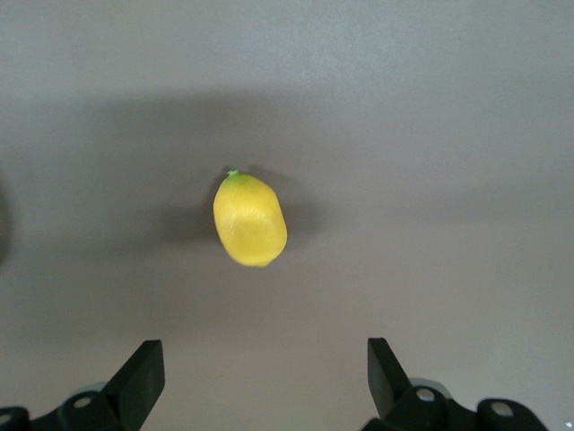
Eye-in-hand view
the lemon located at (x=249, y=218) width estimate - 2.4in
